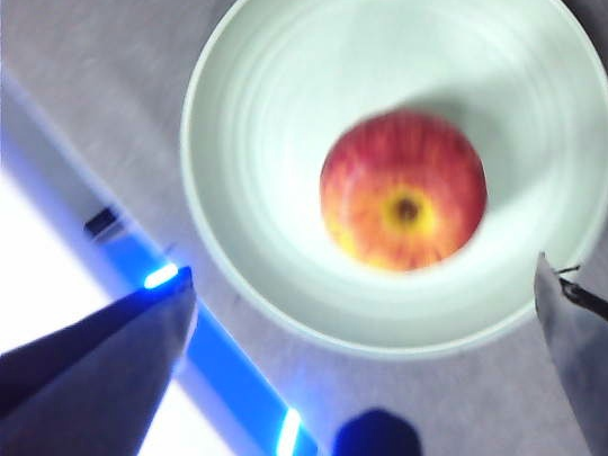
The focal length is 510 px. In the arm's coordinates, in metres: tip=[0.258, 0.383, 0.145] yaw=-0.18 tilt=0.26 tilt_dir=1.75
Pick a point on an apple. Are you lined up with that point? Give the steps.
Apple: pixel (403, 196)
Spot straight below the gripper: (384, 227)
Gap right in the image ≈ 0.008 m
Gap up in the image ≈ 0.013 m
Image right, in the arm's axes = (cos(yaw), sin(yaw)) = (cos(-0.18), sin(-0.18)) = (0.984, -0.179)
Image up, in the arm's axes = (-sin(yaw), cos(yaw)) = (0.179, 0.984)
Move = gap right · image right + gap up · image up = 0.008 · (0.984, -0.179) + 0.013 · (0.179, 0.984) = (0.010, 0.011) m
Target = tip + move = (0.258, 0.383) + (0.010, 0.011) = (0.268, 0.394) m
Distance to move = √(0.010² + 0.011²) = 0.015 m
Lined up (within 0.02 m)? 0.015 < 0.02, so yes
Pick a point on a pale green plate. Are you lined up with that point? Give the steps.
Pale green plate: pixel (372, 23)
Spot straight below the gripper: (384, 227)
Gap right in the image ≈ -0.010 m
Gap up in the image ≈ 0.088 m
Image right, in the arm's axes = (cos(yaw), sin(yaw)) = (cos(-0.18), sin(-0.18)) = (0.984, -0.179)
Image up, in the arm's axes = (-sin(yaw), cos(yaw)) = (0.179, 0.984)
Move = gap right · image right + gap up · image up = -0.010 · (0.984, -0.179) + 0.088 · (0.179, 0.984) = (0.006, 0.088) m
Target = tip + move = (0.258, 0.383) + (0.006, 0.088) = (0.264, 0.471) m
Distance to move = √(0.006² + 0.088²) = 0.088 m
Lined up (within 0.02 m)? 0.088 ≥ 0.02, so no
